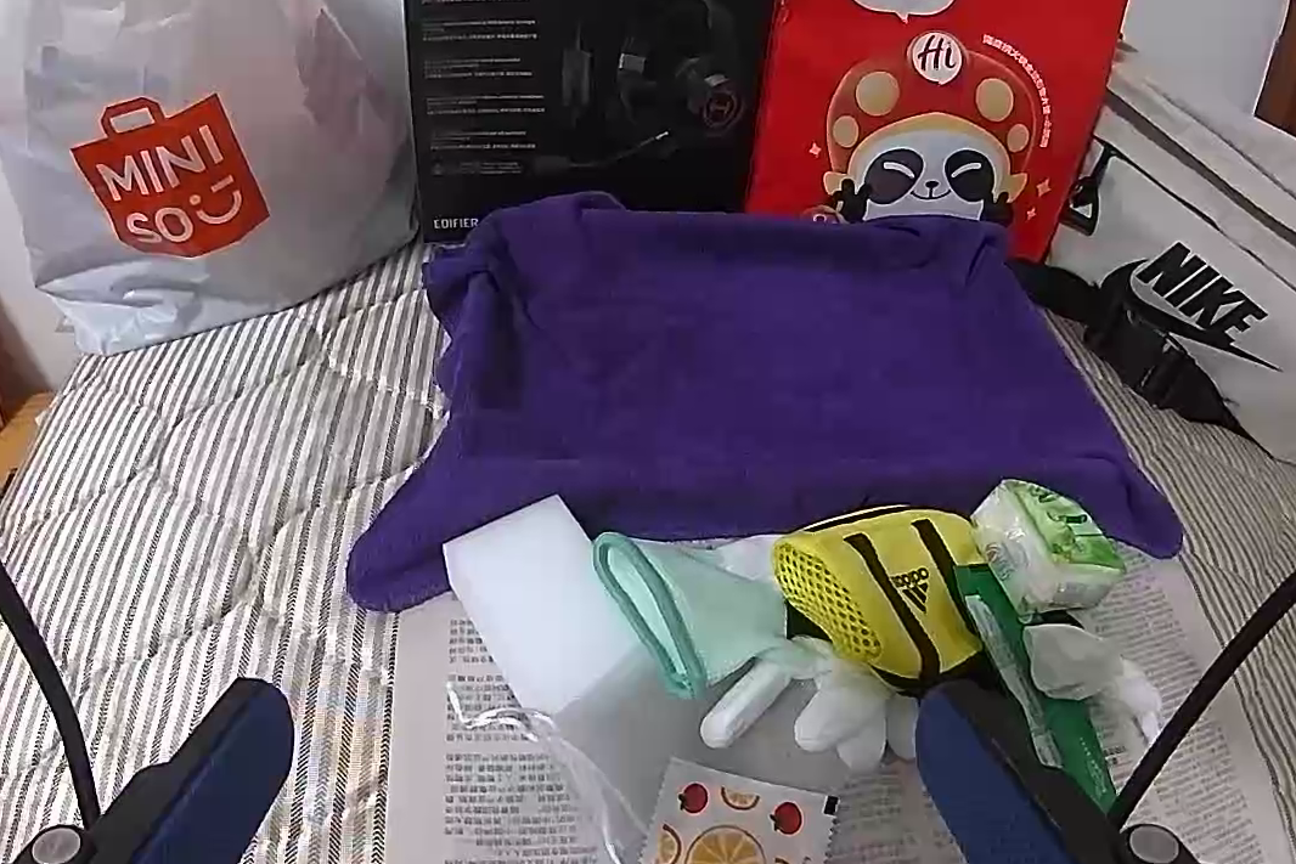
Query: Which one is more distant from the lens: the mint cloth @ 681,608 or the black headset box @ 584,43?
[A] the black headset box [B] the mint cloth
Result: A
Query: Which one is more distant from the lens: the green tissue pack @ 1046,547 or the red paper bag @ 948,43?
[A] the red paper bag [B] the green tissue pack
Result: A
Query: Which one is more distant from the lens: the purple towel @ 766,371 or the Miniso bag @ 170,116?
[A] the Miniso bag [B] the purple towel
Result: B
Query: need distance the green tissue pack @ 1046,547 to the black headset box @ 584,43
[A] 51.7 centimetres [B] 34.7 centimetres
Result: B
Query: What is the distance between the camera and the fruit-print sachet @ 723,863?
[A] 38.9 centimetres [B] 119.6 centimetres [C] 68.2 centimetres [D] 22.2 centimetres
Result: D
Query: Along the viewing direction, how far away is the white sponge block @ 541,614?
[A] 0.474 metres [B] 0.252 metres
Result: B
